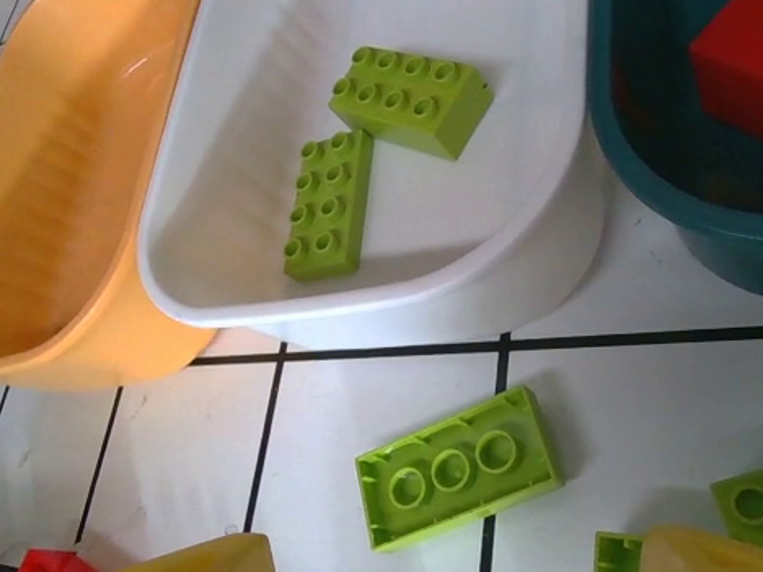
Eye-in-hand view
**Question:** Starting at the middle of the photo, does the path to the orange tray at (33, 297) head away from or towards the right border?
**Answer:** Away from.

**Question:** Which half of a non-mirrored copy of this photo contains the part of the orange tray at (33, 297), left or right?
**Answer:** Left.

